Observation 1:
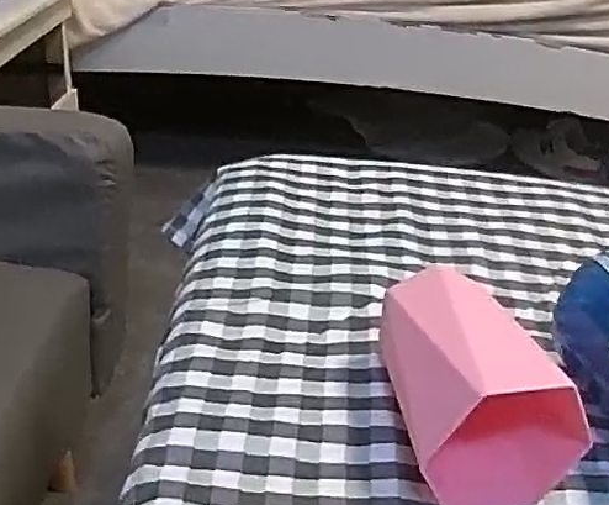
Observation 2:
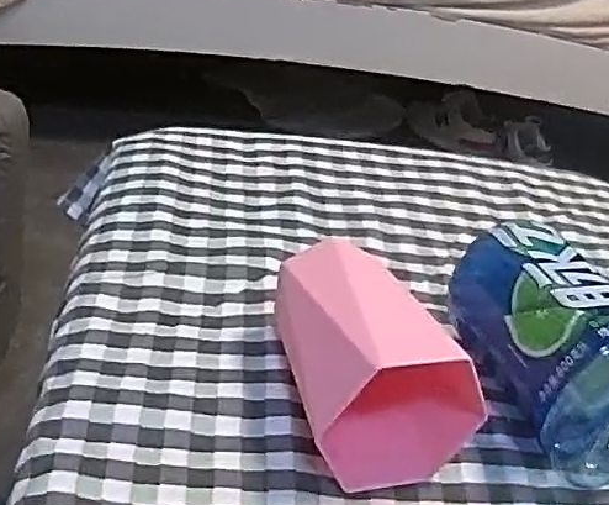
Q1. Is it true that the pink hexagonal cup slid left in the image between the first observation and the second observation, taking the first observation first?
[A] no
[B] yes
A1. [B] yes

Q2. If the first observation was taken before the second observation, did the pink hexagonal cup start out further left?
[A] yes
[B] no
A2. [B] no

